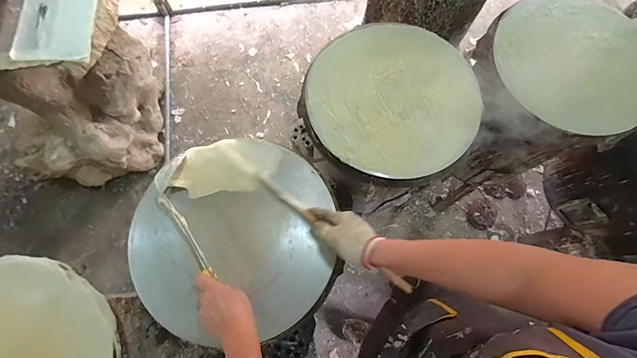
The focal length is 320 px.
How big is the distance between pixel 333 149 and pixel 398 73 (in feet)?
0.78

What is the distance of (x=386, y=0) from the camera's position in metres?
0.97

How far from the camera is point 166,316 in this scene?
565 mm

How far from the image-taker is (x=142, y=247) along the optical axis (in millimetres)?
603

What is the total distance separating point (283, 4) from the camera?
6.024 ft

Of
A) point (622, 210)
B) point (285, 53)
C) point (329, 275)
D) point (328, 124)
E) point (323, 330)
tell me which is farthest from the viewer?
point (285, 53)

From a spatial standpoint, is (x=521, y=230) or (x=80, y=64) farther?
(x=521, y=230)

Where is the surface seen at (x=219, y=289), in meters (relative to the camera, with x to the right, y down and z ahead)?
(-0.154, 0.173, 0.497)

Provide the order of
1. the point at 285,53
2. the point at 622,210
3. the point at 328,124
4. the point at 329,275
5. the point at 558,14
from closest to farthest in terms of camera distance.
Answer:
the point at 329,275 < the point at 328,124 < the point at 558,14 < the point at 622,210 < the point at 285,53

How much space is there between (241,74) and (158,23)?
1.911 ft

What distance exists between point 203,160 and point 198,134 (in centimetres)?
103.9

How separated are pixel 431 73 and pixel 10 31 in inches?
43.27

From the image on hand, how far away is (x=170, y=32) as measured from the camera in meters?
1.77

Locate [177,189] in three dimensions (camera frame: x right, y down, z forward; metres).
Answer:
(-0.272, 0.021, 0.617)

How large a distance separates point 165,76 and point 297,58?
70.0cm

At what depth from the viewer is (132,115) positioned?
1335 mm

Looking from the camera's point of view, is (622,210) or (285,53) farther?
(285,53)

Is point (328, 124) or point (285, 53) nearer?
point (328, 124)

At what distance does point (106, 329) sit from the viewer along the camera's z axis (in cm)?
56.6

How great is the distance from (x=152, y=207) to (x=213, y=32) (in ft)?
4.83

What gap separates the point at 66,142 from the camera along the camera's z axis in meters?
1.23

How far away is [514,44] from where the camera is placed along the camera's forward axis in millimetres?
762

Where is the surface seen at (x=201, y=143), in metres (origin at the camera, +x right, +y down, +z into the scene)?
(-0.575, -0.175, 1.569)
